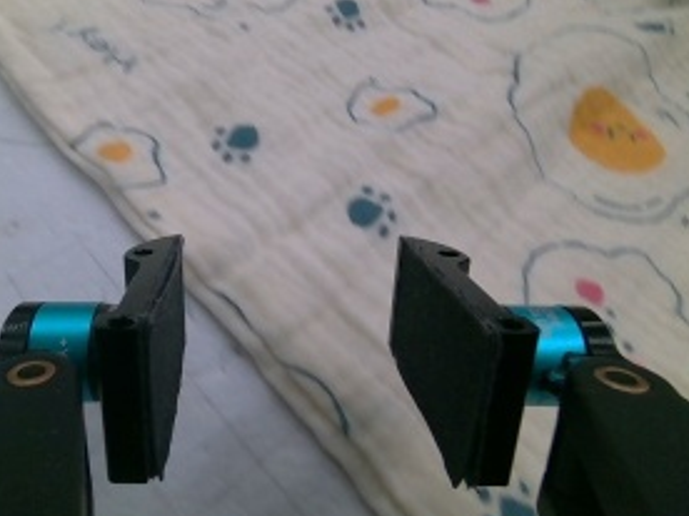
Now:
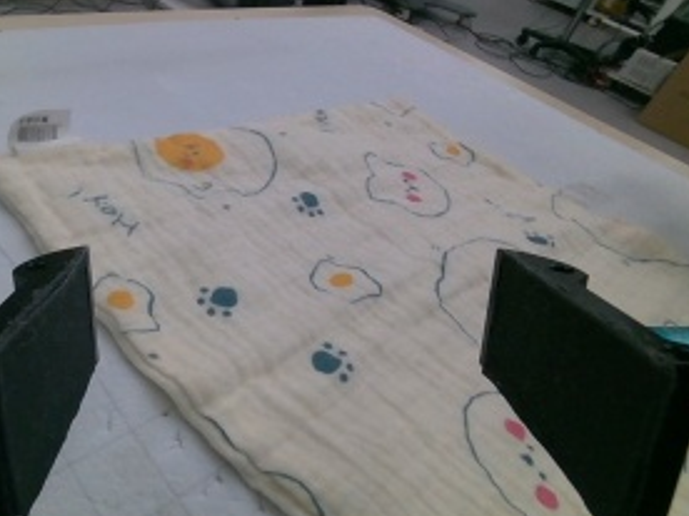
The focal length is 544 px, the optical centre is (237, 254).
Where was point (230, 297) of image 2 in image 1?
[251, 138]
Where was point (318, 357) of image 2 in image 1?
[355, 207]
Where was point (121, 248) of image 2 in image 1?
[115, 89]
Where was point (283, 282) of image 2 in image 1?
[314, 116]
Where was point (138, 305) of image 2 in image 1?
[138, 156]
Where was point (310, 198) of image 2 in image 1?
[349, 5]
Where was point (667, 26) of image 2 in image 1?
out of view
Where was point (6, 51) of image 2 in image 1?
out of view
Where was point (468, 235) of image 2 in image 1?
[553, 40]
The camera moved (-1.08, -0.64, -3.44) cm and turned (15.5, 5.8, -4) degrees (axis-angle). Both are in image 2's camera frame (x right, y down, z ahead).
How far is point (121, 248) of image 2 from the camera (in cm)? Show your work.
Same point in image 1: (115, 89)
Lens distortion: small
Corrected for the turn = (115, 89) rotated by (-15.5, -5.8, 4) degrees = (69, 229)
Parallax in x = 69 - 121 = -52 px
Pixels from centre = 69 - 237 = -168 px
Depth = (focal length * move right - pixels from centre * move ahead) / parallax = (544 * (-1.08) - (-168) * (-3.44)) / (-52) = (-587.52 - 577.92) / (-52) = -1165.44 / (-52) = 22.4 cm
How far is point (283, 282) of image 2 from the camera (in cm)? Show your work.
Same point in image 1: (314, 116)
Lens distortion: small
Corrected for the turn = (314, 116) rotated by (-15.5, -5.8, 4) degrees = (261, 270)
Parallax in x = 261 - 283 = -22 px
Pixels from centre = 261 - 237 = 24 px
Depth = (focal length * move right - pixels from centre * move ahead) / parallax = (544 * (-1.08) - 24 * (-3.44)) / (-22) = (-587.52 - (-82.56)) / (-22) = -504.96 / (-22) = 23.0 cm
